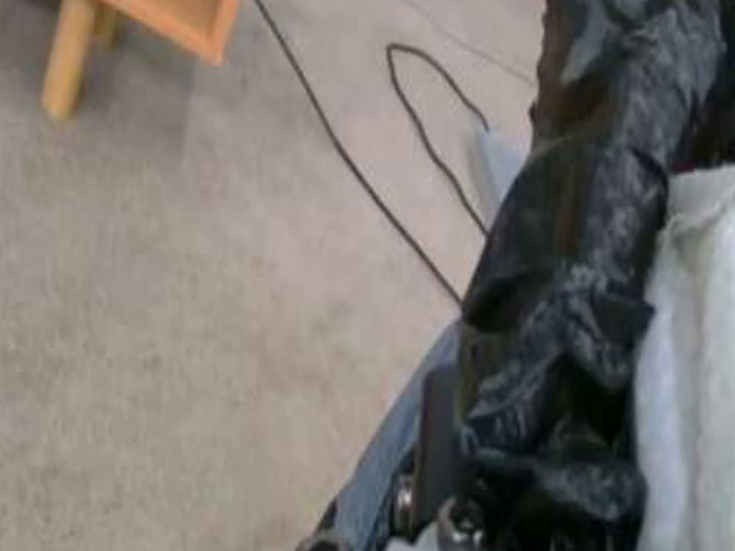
Depth reading at the spot at (158, 359)?
1) 3.375 m
2) 0.773 m
3) 0.370 m
4) 1.615 m
2)
Distance of the spot at (694, 59) from the lens?
1) 0.051 m
2) 0.024 m
3) 0.108 m
4) 0.011 m
3)
In this picture, how far from the camera is the spot at (262, 5)?
1) 0.550 m
2) 0.831 m
3) 1.256 m
3)
What's the camera depth reading for the spot at (466, 119)?
1) 1.554 m
2) 3.413 m
1)
So how far away from us is the spot at (310, 128) in this picture?
1) 5.894 m
2) 1.200 m
3) 3.468 m
4) 2.040 m
2)
When you look at this picture and think about how far things are from the camera, which would you say is nearer, the spot at (66, 465) or the spot at (723, 9)?
1) the spot at (723, 9)
2) the spot at (66, 465)
1)
What's the 3D distance the spot at (66, 465) to the spot at (158, 359)?
1) 0.074 m
2) 0.137 m
3) 0.039 m
4) 0.257 m
2)
